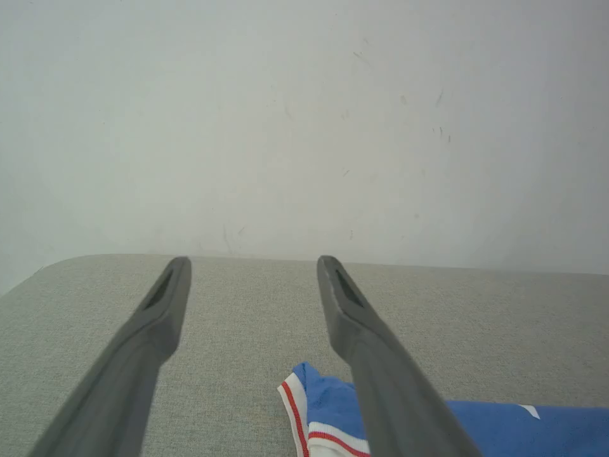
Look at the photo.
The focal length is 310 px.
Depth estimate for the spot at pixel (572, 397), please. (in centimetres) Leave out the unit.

28.3

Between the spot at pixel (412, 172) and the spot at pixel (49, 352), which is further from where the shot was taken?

spot at pixel (412, 172)

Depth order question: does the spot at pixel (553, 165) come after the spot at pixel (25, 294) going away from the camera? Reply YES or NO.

YES

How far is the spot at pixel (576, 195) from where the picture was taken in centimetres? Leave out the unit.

66.9

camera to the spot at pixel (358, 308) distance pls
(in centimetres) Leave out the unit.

7.9

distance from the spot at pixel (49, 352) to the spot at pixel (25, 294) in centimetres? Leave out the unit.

16.3

